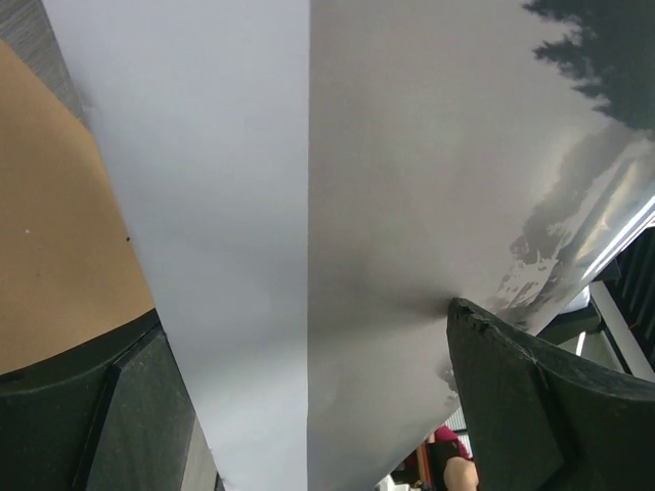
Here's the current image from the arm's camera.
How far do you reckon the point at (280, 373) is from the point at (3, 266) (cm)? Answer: 23.4
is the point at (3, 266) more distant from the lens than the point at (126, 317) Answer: no
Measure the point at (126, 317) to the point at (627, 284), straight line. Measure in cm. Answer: 454.7
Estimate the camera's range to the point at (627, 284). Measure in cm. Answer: 387.3
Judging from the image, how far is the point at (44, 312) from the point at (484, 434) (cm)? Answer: 29.0
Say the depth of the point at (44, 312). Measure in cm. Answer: 29.3
